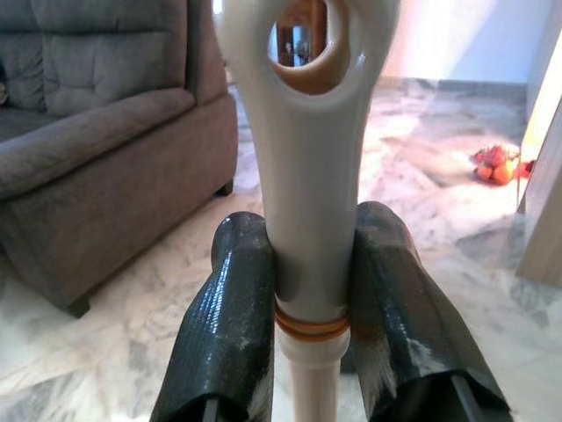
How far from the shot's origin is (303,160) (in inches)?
2.62

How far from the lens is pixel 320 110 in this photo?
61mm

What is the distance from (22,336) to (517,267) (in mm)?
1540

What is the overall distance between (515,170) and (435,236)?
2.073 feet

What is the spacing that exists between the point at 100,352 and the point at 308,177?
115.5 cm

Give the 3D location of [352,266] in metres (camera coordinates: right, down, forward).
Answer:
(0.017, 0.014, 0.088)

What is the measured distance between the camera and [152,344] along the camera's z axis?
3.357 ft

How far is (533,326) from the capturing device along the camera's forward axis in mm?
971

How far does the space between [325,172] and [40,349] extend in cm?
127.3

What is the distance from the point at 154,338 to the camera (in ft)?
3.402

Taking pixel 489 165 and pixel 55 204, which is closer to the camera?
pixel 55 204

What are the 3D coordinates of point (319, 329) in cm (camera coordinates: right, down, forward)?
(1.0, 3.2, 9.3)

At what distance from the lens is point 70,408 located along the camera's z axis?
0.890 m

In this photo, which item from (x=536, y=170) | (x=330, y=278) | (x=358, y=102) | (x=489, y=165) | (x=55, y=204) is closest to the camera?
(x=358, y=102)

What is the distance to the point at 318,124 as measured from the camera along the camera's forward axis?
2.45 inches

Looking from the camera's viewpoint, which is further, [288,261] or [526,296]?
[526,296]

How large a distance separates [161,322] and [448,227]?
3.532ft

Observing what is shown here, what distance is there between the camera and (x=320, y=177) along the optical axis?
6.9cm

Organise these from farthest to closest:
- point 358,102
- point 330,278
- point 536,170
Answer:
point 536,170 → point 330,278 → point 358,102

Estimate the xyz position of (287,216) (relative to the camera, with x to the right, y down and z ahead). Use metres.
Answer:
(0.001, 0.002, 0.075)

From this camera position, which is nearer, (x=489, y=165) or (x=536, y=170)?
(x=536, y=170)

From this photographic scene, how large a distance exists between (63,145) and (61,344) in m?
0.582

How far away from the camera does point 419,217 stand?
1.431 metres
